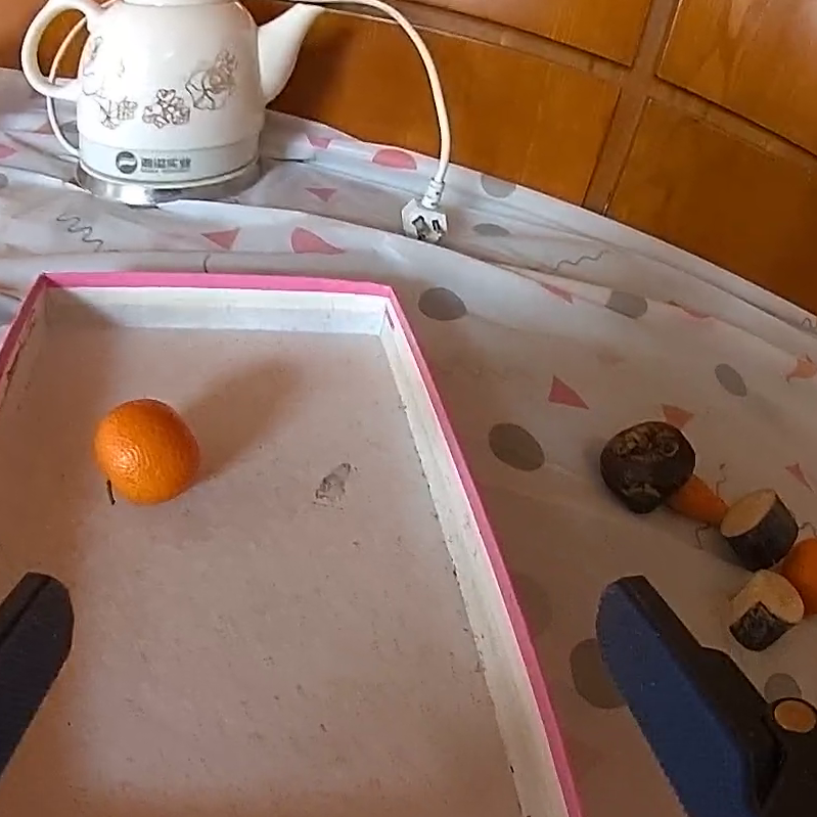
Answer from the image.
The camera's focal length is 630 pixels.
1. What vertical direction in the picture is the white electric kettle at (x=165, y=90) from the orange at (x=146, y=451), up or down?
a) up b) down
a) up
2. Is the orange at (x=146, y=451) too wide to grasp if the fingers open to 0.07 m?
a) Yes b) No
b) No
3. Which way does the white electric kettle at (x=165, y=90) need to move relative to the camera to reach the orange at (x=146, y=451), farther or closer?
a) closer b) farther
a) closer
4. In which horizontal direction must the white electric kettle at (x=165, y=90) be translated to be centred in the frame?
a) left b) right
b) right
